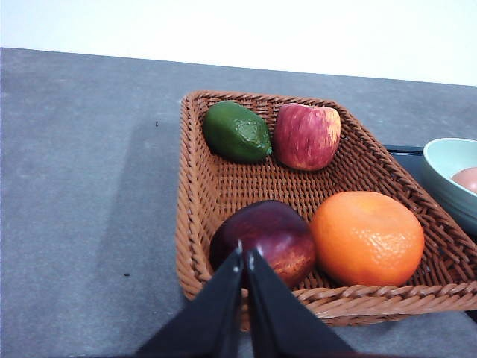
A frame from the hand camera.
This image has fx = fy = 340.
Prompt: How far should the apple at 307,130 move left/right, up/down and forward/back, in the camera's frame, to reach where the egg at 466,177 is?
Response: right by 7.2 inches, down by 1.8 inches and forward by 1.7 inches

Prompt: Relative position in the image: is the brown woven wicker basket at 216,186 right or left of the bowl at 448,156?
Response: left

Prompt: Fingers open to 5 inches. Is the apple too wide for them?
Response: no

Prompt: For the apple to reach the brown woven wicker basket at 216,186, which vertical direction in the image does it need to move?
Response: down

